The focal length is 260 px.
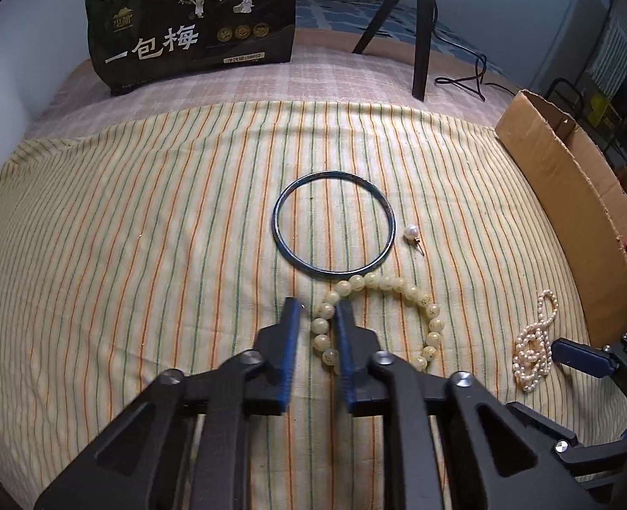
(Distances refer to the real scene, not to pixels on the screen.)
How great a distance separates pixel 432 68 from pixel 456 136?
20.1 centimetres

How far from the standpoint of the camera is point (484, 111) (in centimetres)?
24.6

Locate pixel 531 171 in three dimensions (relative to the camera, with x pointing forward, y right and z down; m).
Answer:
(0.177, 0.207, -0.075)

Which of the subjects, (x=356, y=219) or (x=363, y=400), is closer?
(x=363, y=400)

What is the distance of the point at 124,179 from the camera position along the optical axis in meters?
0.142

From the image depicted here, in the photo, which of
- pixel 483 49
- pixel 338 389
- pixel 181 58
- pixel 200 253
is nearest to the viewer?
pixel 338 389

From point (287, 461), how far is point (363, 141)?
0.199m

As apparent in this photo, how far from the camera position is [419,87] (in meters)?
0.234

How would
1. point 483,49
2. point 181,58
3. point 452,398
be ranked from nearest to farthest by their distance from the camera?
1. point 452,398
2. point 181,58
3. point 483,49

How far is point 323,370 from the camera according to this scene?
11.0 cm

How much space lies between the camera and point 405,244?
0.142 meters

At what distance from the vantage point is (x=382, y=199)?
15.5cm

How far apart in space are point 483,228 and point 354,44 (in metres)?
0.327

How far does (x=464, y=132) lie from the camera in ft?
0.666

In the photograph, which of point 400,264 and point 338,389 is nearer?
point 338,389

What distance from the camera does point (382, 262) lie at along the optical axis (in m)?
0.135

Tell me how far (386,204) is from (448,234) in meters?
0.044

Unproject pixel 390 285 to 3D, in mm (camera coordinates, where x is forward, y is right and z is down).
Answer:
(126, 38, 15)

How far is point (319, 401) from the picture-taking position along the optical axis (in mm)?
103

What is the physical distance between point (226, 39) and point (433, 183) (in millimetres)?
252

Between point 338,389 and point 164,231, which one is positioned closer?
point 338,389

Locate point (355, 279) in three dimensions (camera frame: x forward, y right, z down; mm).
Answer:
(128, 20, 12)

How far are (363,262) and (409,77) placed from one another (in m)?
0.271
